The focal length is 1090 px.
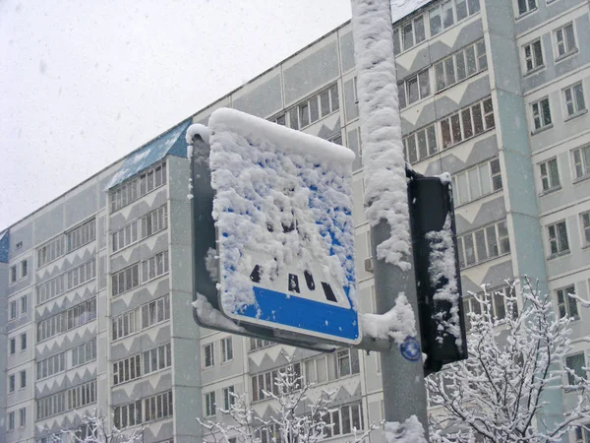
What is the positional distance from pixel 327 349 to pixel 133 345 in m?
49.4

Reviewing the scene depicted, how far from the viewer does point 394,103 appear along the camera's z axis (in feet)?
15.3

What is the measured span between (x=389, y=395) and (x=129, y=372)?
1963 inches

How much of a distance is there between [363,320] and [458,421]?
20252mm

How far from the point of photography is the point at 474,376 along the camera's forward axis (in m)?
25.0

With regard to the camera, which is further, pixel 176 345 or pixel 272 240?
pixel 176 345

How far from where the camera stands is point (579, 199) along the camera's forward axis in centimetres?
3719

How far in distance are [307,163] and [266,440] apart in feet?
140

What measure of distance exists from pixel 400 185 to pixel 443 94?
36702mm

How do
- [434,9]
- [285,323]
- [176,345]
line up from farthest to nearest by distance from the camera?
[176,345]
[434,9]
[285,323]

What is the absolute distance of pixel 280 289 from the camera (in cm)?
412

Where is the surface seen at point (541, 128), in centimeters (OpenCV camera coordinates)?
(881, -332, 3884)

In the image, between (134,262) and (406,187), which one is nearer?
(406,187)

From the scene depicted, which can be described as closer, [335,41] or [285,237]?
[285,237]

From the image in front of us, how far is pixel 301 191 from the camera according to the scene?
4383 mm

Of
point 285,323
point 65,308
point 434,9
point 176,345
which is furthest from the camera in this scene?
point 65,308

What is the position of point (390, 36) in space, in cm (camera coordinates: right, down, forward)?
(42, -81, 479)

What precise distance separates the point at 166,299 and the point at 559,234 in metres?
20.4

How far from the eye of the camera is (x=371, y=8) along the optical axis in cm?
482

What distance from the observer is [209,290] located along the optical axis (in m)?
3.99

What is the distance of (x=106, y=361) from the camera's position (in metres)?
54.7

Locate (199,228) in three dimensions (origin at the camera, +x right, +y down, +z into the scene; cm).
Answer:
(-36, 3, 405)

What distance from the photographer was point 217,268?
156 inches
